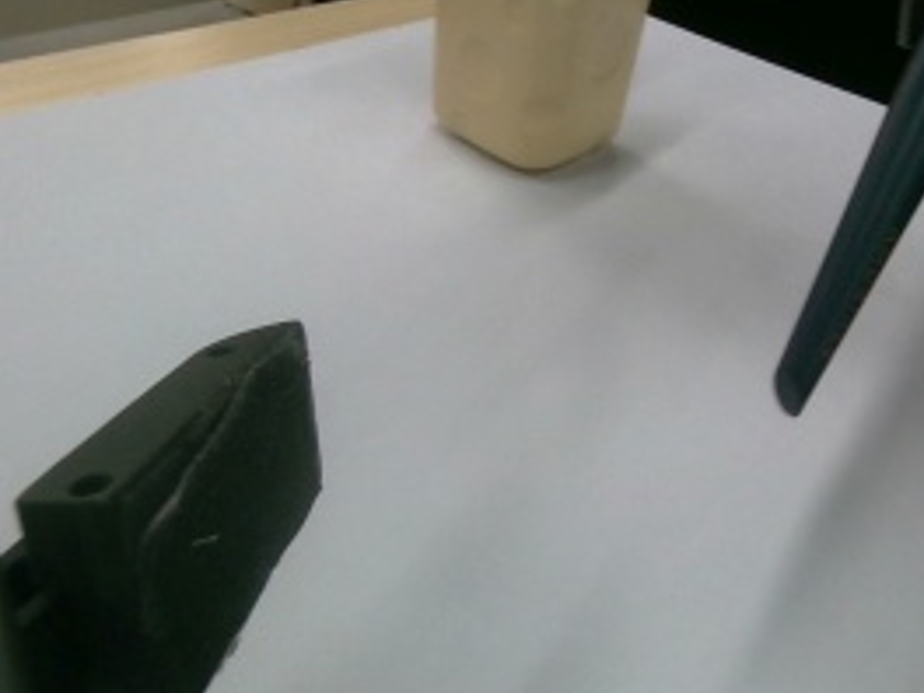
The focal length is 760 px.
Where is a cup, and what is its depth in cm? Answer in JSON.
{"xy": [540, 1], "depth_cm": 32.2}
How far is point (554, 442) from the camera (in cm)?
24.7
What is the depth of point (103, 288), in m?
0.265
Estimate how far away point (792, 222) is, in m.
0.390
